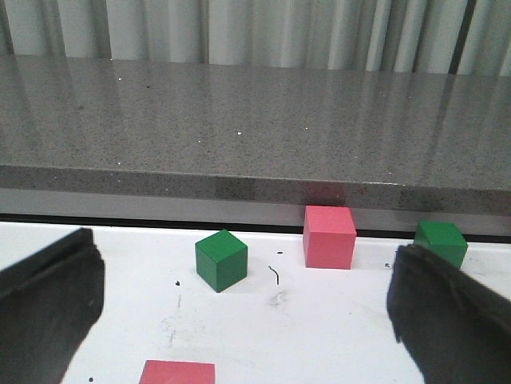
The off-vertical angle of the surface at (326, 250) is 0°.
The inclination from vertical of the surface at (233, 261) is 3°.
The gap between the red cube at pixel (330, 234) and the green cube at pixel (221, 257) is 3 inches.
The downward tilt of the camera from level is 32°.
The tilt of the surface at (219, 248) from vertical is 89°.
